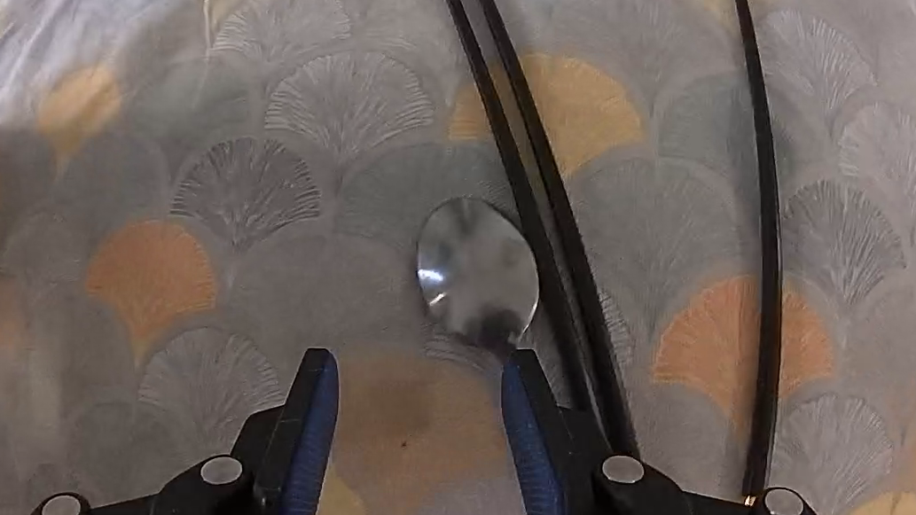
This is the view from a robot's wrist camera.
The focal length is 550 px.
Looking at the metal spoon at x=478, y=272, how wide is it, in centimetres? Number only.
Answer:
3.6
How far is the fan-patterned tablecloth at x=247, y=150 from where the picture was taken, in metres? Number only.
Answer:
0.184
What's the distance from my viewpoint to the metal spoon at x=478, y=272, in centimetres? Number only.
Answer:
15.7
